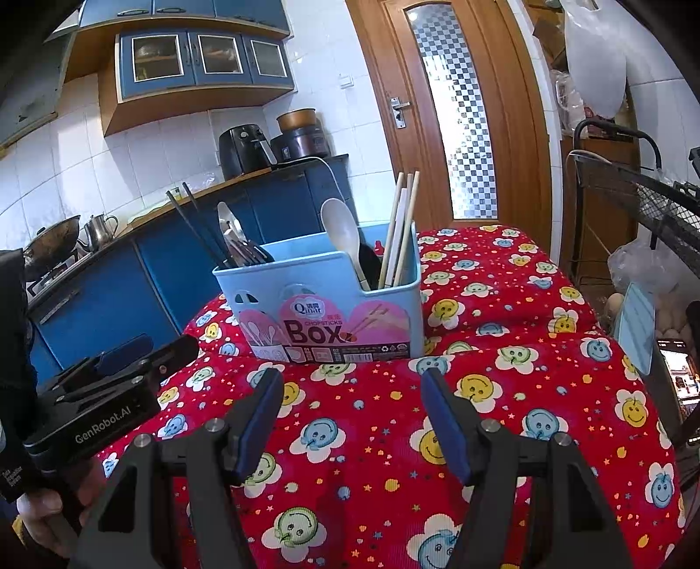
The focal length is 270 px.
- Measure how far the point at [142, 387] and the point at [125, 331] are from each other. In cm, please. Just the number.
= 69.7
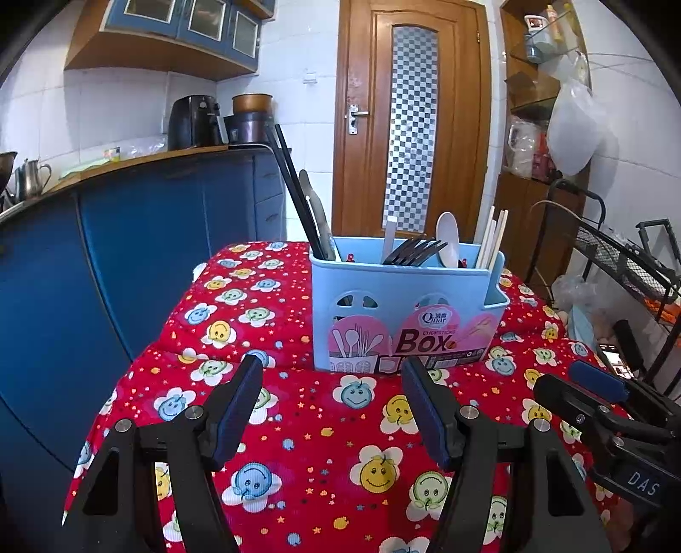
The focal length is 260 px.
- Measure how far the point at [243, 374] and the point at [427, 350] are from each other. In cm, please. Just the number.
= 17.8
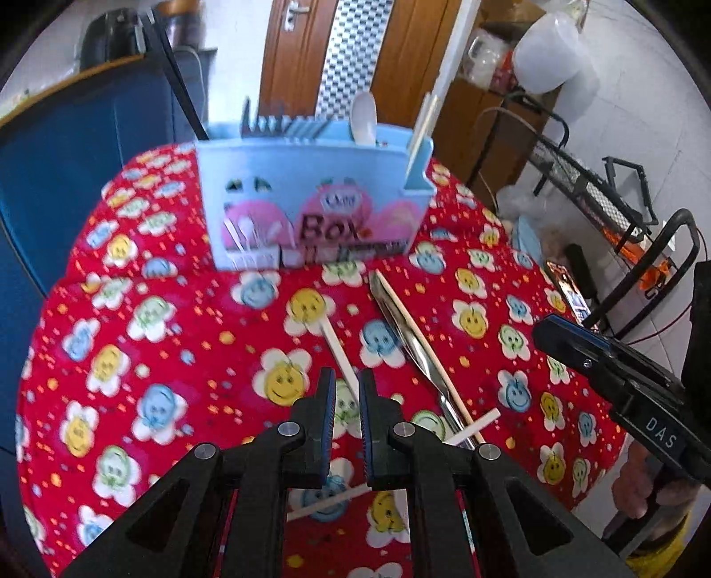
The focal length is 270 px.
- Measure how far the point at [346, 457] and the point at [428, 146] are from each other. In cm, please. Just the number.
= 25.4
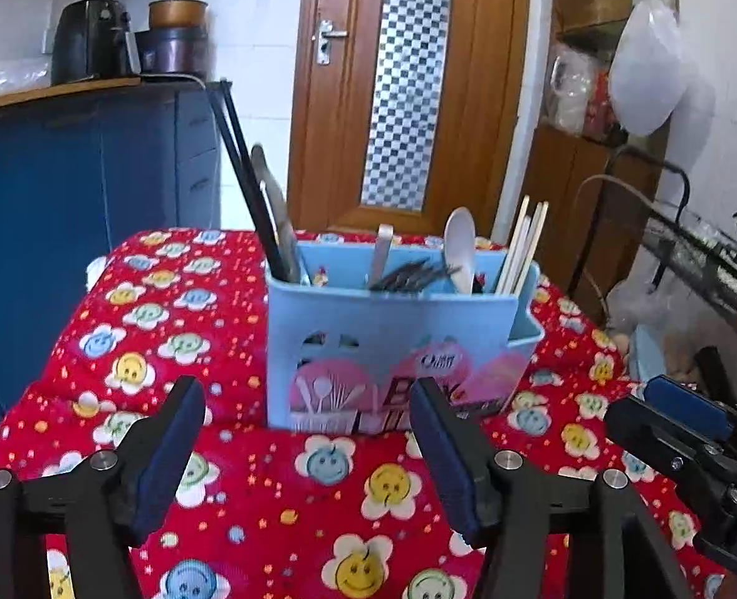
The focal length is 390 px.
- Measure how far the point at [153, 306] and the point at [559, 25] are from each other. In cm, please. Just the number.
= 149.0
